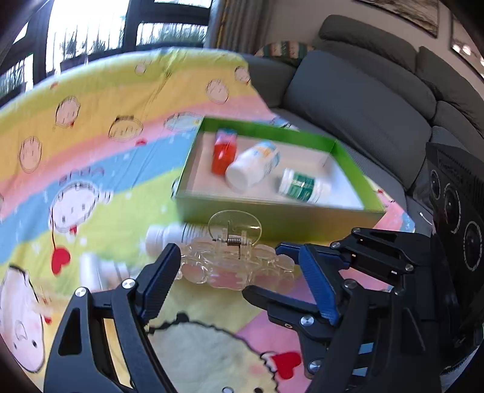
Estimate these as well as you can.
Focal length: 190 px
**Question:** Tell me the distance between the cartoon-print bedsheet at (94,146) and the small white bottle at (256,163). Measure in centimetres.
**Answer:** 36 cm

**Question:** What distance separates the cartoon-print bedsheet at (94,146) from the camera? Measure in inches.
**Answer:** 12 in

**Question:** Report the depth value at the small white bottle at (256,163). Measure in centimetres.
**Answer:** 27 cm

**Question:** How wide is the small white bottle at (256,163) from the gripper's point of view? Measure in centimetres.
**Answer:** 5 cm

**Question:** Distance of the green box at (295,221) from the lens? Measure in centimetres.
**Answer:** 20 cm

